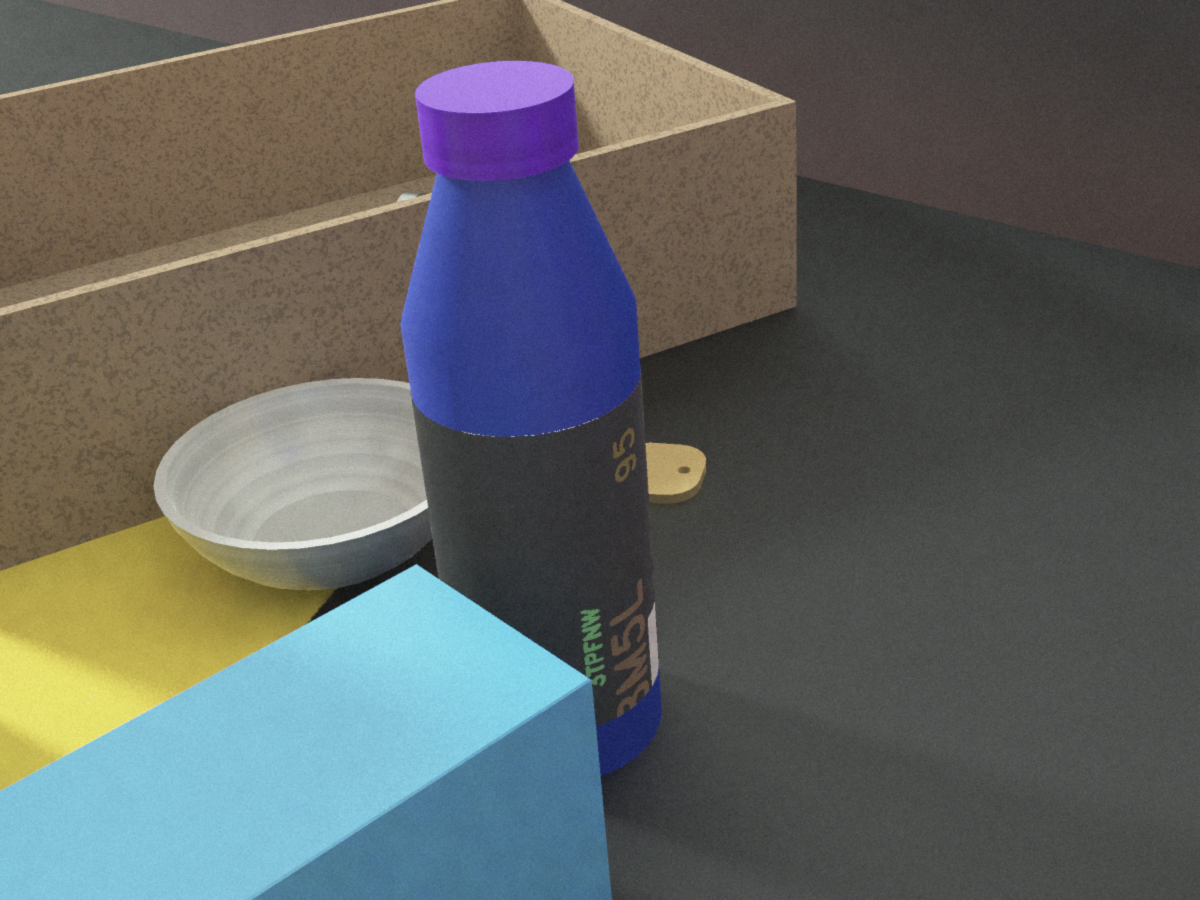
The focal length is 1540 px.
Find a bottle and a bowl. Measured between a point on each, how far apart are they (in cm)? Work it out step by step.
Bottle: pixel (533, 390), depth: about 29.7 cm
Bowl: pixel (302, 484), depth: about 45.5 cm
Difference in the image plane: about 7.8 cm
Depth difference = 45.5 - 29.7 = 15.8 cm
Straight-line distance = sqrt(difference in the image plane^2 + depth difference^2) = sqrt(7.8^2 + 15.8^2) = 17.6 cm
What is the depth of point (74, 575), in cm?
43.4
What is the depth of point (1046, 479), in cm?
44.3
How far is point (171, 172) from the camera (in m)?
0.615
